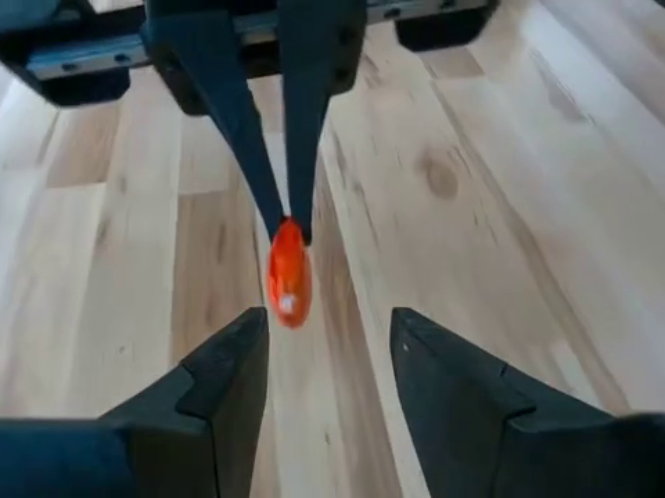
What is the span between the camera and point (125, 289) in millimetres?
214

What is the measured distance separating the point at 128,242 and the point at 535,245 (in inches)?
8.41

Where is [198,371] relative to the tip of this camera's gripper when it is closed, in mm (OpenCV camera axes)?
(-21, -1, -42)

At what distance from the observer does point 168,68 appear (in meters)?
0.150

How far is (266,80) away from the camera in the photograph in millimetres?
327

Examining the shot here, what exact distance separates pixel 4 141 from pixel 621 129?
1.321 feet

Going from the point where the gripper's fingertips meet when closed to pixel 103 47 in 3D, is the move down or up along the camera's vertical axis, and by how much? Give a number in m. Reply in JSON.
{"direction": "up", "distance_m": 0.092}

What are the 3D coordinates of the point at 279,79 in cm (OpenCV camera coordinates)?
(-4.0, -12.5, 32.8)

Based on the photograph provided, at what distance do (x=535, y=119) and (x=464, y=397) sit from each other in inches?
11.07

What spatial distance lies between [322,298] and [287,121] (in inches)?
3.79

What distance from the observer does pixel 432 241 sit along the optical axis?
23.9 centimetres

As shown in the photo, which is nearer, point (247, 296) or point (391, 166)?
point (247, 296)

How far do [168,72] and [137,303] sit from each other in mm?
111

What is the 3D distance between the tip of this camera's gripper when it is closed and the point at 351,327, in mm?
98

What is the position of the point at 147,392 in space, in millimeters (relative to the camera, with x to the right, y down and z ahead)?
(-26, 20, 61)

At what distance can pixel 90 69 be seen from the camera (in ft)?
0.522

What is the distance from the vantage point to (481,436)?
6.7 centimetres

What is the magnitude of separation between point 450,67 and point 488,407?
1.076 ft

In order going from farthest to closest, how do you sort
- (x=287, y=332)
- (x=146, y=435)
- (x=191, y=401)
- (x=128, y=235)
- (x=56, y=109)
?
(x=56, y=109), (x=128, y=235), (x=287, y=332), (x=191, y=401), (x=146, y=435)

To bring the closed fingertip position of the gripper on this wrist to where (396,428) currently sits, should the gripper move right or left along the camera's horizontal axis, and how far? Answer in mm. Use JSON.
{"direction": "right", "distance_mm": 25}

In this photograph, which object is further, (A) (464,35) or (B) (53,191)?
(B) (53,191)

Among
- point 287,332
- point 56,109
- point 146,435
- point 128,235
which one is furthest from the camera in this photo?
point 56,109

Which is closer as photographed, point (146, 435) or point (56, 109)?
point (146, 435)

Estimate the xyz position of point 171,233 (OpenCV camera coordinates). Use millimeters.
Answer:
(-88, -9, 238)

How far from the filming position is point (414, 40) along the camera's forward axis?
19.4 centimetres

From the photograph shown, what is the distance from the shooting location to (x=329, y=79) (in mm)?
146

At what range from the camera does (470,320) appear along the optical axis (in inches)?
8.30
